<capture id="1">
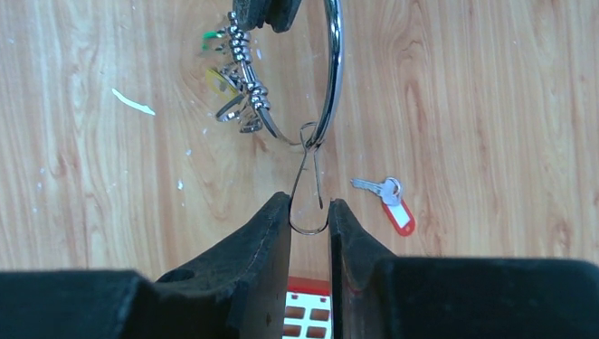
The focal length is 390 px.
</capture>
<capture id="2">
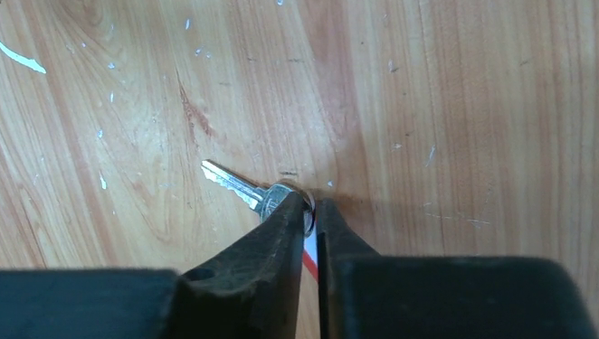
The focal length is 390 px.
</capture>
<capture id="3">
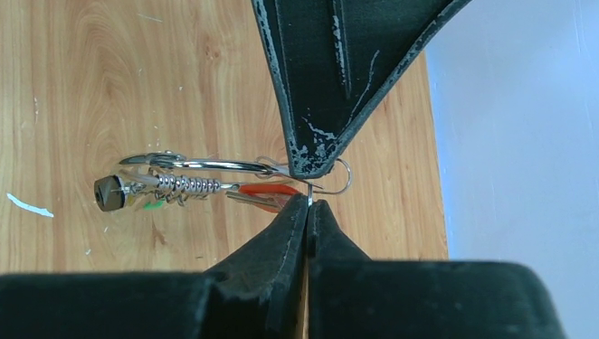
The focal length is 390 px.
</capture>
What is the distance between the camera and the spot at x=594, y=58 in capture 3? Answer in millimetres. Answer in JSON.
{"value_mm": 508}
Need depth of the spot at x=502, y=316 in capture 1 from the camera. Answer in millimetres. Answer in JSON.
{"value_mm": 31}
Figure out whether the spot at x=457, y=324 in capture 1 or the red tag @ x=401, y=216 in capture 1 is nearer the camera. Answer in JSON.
{"value": "spot at x=457, y=324 in capture 1"}
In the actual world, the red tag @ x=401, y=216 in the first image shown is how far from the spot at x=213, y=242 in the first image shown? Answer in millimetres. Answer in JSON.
{"value_mm": 175}
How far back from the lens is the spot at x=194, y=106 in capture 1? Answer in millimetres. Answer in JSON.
{"value_mm": 315}
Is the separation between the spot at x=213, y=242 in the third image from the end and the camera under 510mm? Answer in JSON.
{"value": true}
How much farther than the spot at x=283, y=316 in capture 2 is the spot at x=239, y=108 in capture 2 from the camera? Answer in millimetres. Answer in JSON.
{"value_mm": 70}
